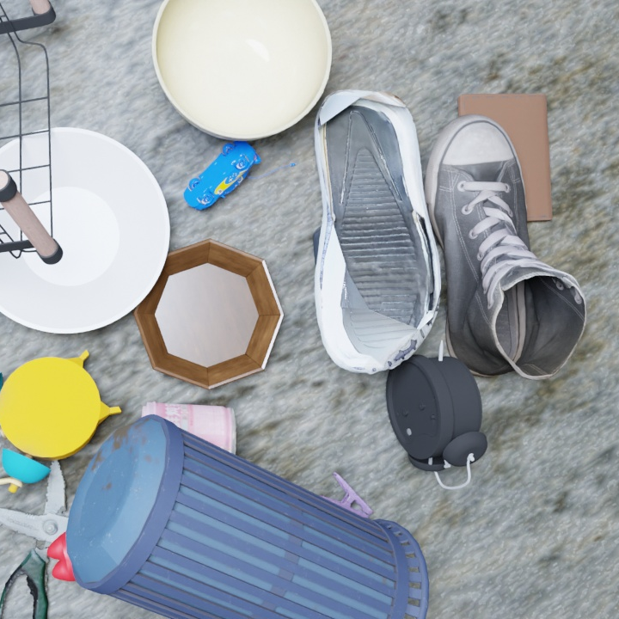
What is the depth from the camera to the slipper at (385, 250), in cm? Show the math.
Edge pixels: (376, 92), (374, 373)
True size across the line of sight ≈ 24.8 cm
Size in the image = √((376 - 374)² + (373 - 92)²) = 281 px
Focal length ≈ 790 px
Distance from the camera = focal length × true size / size in the image = 790 × 24.8 / 281 = 69.7 cm
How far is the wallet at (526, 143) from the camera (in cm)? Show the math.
Edge pixels: (528, 94), (528, 221)
True size across the line of sight ≈ 11.9 cm
Size in the image = 221 - 94 = 127 px
Distance from the camera = focal length × true size / size in the image = 790 × 11.9 / 127 = 74.0 cm
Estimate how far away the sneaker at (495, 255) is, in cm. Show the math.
Edge pixels: (485, 116), (524, 378)
True size across the line of sight ≈ 22.4 cm
Size in the image = √((524 - 485)² + (378 - 116)²) = 265 px
Distance from the camera = focal length × true size / size in the image = 790 × 22.4 / 265 = 66.8 cm
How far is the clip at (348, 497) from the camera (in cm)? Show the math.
Edge pixels: (326, 497), (368, 517)
True size across the line of sight ≈ 4.1 cm
Size in the image = √((368 - 326)² + (517 - 497)²) = 47 px
Distance from the camera = focal length × true size / size in the image = 790 × 4.1 / 47 = 68.9 cm
